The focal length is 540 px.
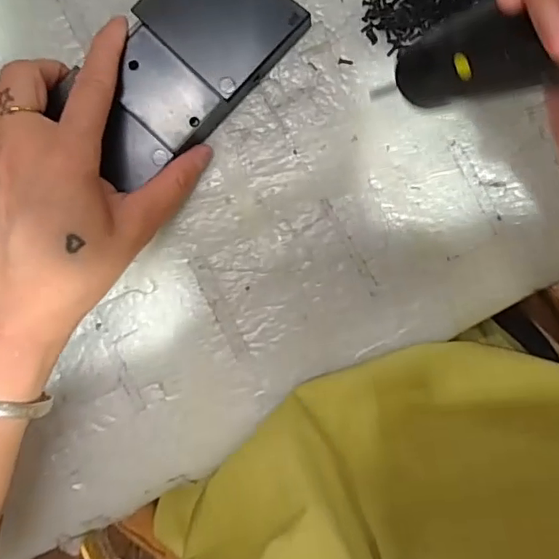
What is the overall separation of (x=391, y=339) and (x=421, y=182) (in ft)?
0.286

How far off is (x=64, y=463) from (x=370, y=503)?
168 mm

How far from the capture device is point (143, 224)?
26.4cm

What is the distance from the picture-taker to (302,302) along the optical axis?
1.005ft

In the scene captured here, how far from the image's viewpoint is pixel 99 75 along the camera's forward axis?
23.9 centimetres

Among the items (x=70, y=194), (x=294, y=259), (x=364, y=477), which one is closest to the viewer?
(x=70, y=194)

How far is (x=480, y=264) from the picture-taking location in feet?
0.993

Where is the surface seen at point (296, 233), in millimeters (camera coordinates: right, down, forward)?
(10, -28, 302)

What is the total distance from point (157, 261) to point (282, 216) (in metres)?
0.073

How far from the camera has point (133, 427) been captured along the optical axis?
12.39 inches

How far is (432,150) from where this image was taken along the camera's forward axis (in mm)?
292

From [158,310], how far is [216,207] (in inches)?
2.54

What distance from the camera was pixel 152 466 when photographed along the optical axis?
0.320m

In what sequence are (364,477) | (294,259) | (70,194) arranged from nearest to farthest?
(70,194), (364,477), (294,259)

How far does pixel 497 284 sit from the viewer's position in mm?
306

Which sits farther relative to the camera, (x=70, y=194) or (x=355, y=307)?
(x=355, y=307)

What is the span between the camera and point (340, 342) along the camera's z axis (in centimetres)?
30.6

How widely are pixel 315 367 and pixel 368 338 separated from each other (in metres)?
0.033

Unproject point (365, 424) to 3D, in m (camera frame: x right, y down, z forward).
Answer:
(0.042, 0.066, 0.284)

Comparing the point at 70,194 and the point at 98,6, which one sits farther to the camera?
the point at 98,6

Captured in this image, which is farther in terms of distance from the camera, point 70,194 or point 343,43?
point 343,43

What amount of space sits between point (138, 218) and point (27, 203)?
0.163ft

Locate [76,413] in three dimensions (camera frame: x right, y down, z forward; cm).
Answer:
(-10.9, 6.7, 31.4)
